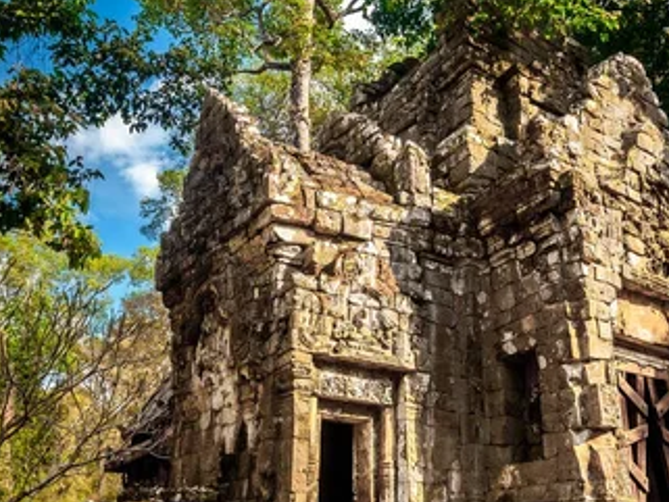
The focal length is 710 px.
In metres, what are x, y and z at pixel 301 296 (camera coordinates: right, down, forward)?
(-0.38, 0.53, 8.07)

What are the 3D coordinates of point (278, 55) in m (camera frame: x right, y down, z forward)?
(-1.55, -5.39, 19.92)

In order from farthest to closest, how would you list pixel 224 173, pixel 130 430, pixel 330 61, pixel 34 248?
pixel 34 248, pixel 330 61, pixel 130 430, pixel 224 173

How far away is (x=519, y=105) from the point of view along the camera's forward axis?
1146 cm

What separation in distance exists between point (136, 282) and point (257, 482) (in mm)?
23203

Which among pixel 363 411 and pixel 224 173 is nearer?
pixel 363 411

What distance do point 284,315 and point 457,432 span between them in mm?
2639

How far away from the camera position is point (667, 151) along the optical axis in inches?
409

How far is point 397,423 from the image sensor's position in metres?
8.25

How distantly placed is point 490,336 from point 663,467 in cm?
287

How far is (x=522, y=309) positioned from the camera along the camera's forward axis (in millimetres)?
8580

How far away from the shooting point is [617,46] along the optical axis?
1603 cm

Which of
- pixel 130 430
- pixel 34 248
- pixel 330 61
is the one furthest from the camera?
pixel 34 248

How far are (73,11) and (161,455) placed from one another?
24.0 ft

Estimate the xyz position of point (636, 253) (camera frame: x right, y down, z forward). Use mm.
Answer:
(3938, 35, 9155)

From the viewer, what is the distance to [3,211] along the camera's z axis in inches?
427

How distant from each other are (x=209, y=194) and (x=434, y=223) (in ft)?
10.8

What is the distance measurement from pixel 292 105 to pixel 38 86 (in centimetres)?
863

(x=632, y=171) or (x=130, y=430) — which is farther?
(x=130, y=430)

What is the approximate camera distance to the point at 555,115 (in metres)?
12.0

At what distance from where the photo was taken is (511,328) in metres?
8.61

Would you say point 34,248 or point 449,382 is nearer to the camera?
point 449,382

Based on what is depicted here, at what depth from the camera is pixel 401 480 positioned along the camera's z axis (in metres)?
7.99
